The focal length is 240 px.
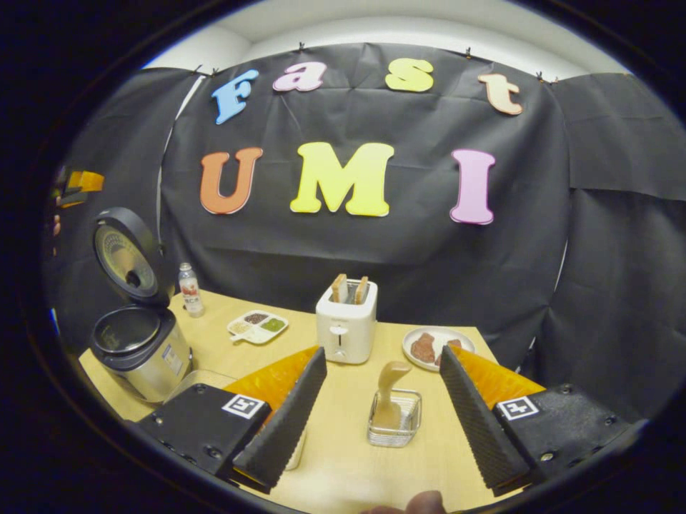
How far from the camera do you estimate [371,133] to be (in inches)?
29.36

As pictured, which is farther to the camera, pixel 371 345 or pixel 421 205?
pixel 421 205

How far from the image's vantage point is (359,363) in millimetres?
492

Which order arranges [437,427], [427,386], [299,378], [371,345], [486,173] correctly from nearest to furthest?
1. [299,378]
2. [437,427]
3. [427,386]
4. [371,345]
5. [486,173]

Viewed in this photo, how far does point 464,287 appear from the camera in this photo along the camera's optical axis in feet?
2.49

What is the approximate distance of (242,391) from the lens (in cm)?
8.3

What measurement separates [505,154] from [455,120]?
251 millimetres

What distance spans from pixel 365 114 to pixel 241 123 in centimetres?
54.3

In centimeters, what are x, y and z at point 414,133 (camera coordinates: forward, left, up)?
(71.7, -24.5, 53.1)

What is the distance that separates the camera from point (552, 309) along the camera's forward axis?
647mm

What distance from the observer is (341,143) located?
0.77m

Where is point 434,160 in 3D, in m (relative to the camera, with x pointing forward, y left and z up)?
(0.718, -0.318, 0.401)

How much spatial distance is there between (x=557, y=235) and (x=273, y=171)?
1184 mm

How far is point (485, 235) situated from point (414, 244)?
27.4 cm

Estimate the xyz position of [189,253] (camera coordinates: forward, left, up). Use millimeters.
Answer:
(910, 739, 21)

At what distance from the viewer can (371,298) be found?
1.781 feet

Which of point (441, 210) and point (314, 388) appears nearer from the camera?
point (314, 388)

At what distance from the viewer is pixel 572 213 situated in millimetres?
564

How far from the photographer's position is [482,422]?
0.172 ft

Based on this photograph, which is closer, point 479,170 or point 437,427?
point 437,427

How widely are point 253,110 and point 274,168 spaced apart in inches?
15.14

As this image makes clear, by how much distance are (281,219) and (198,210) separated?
0.43m

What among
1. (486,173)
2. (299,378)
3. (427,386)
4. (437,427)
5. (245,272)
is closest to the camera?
(299,378)
